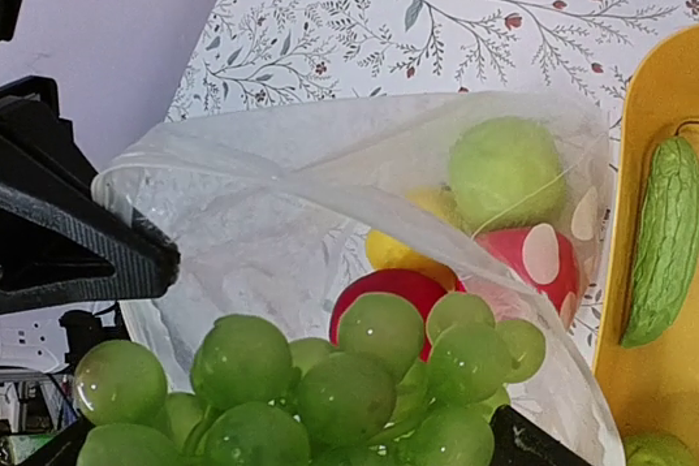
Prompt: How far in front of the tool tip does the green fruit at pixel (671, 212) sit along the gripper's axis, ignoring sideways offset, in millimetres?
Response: Around 104 mm forward.

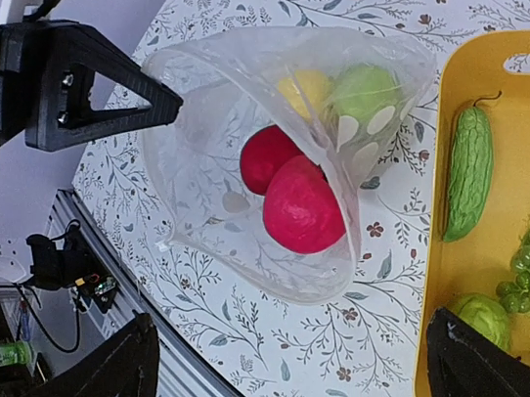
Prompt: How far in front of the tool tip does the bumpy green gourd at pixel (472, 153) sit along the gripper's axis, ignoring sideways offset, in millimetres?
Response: Around 183 mm forward.

